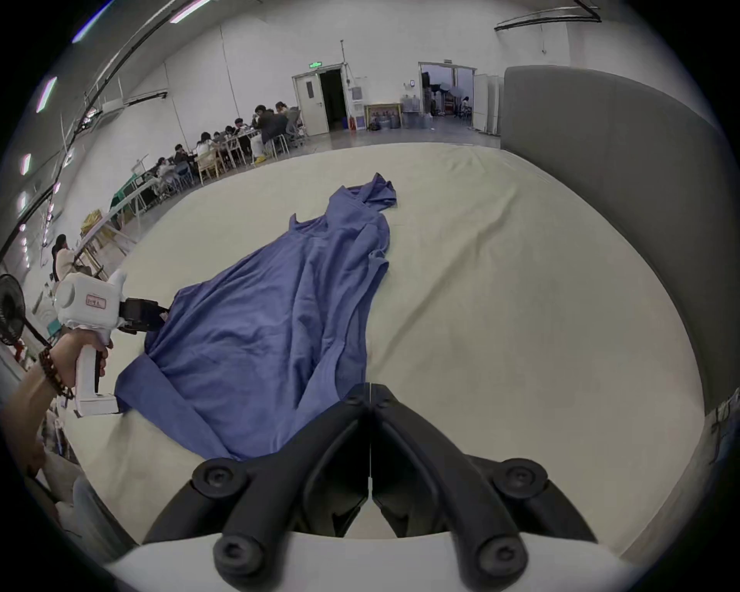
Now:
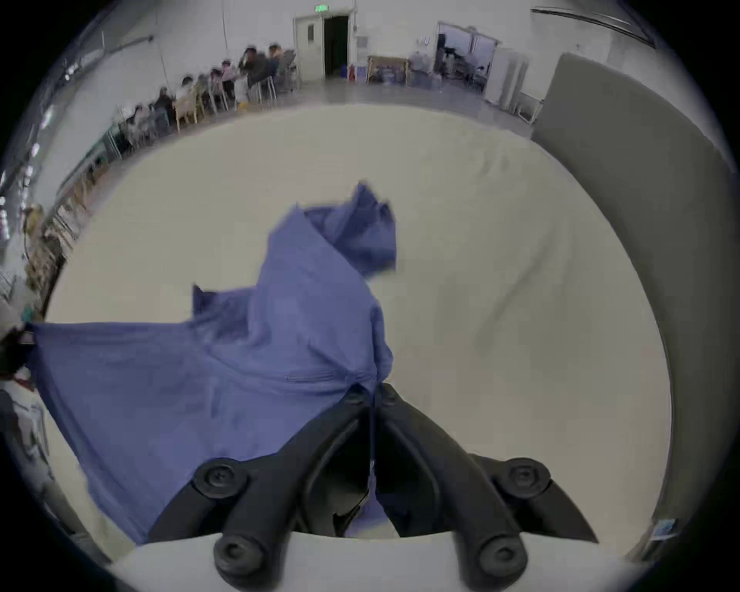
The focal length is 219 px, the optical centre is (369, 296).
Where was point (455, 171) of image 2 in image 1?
[431, 169]
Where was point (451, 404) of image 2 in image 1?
[435, 240]
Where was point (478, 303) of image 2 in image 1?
[444, 211]
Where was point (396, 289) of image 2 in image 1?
[399, 208]
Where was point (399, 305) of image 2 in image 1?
[401, 213]
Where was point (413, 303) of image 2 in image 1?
[409, 212]
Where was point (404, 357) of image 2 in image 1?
[406, 227]
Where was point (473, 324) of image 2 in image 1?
[442, 216]
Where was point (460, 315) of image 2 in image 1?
[434, 214]
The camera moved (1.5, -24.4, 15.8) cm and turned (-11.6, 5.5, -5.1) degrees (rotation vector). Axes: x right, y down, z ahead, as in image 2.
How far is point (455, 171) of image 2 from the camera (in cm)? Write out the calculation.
Same point in image 1: (431, 169)
Lens distortion: too large to triangulate
Estimated depth: about 34.5 cm
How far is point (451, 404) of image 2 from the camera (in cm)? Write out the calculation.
Same point in image 1: (435, 240)
Lens distortion: too large to triangulate
Estimated depth: about 16.8 cm
